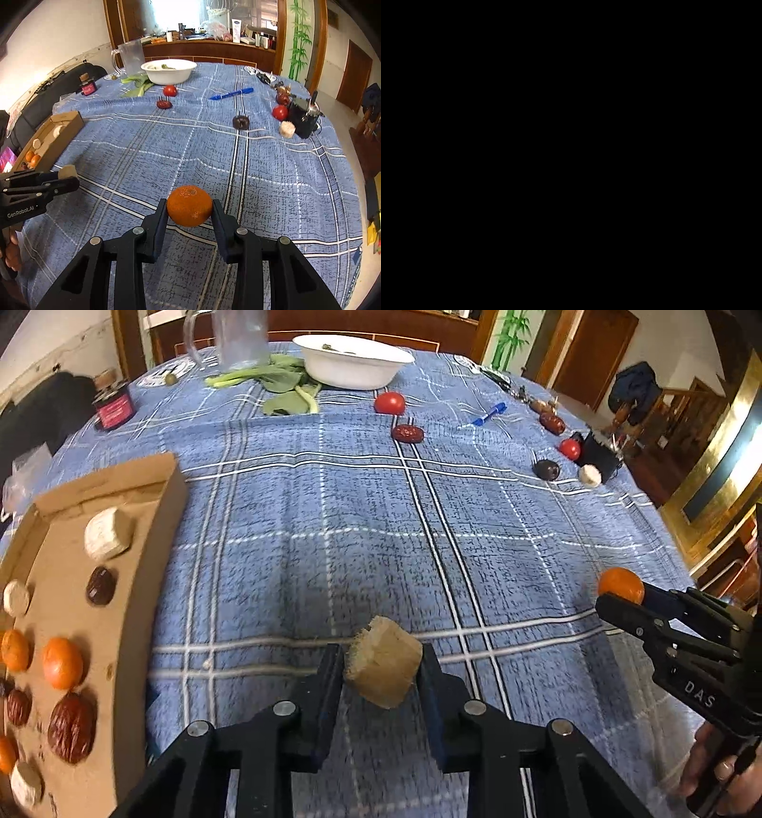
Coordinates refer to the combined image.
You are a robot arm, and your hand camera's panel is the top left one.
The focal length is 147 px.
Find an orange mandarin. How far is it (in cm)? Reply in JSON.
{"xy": [189, 205], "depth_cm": 10.2}
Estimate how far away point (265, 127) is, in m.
0.217
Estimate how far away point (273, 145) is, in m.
0.180
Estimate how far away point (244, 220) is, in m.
0.132
